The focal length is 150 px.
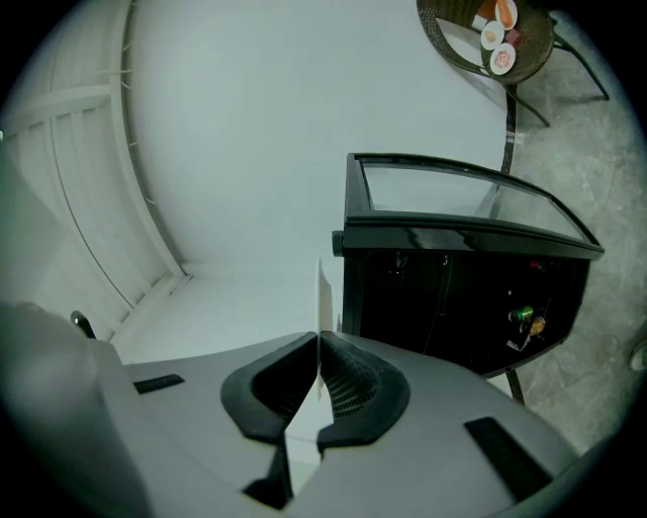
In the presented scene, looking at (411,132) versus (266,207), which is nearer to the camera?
(411,132)

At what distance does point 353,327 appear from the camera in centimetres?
25.5

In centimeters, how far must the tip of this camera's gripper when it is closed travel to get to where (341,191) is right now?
80.4

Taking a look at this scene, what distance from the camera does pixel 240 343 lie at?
31.57 inches

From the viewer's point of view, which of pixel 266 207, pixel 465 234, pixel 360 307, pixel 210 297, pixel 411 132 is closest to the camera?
pixel 465 234

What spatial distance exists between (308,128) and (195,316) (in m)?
1.46

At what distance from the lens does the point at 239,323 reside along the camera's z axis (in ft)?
2.99

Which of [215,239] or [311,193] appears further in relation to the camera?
[215,239]

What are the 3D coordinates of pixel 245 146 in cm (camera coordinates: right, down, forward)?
(-42.6, -61.1, 67.5)

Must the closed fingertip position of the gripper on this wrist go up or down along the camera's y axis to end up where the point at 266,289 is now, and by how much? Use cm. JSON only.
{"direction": "down", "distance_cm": 18.3}

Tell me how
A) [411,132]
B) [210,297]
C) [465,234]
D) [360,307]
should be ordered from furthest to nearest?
[210,297] → [411,132] → [360,307] → [465,234]

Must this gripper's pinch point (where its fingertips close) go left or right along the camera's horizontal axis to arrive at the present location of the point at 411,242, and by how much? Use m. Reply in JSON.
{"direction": "right", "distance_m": 0.110}

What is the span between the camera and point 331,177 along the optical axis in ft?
2.46

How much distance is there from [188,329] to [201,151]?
1.22 m

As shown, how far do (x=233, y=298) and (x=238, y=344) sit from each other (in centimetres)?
40.1

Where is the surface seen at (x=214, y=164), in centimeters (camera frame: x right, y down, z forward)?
(-66.0, -57.3, 73.6)

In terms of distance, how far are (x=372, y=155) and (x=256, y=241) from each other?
904 mm

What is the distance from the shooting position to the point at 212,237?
1.06m

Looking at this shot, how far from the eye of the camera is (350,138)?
2.055 ft

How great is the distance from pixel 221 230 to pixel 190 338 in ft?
2.68

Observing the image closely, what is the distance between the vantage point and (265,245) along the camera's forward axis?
1047 mm

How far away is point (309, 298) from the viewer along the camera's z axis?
1.02m

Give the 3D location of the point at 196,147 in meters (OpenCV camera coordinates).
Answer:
(-0.785, -0.690, 0.665)

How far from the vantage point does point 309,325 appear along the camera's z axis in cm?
87.3

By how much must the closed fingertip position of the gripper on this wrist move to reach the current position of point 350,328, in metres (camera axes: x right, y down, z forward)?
(0.053, 0.068, 0.149)

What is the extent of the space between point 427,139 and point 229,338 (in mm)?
1575

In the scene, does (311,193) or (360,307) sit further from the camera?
(311,193)
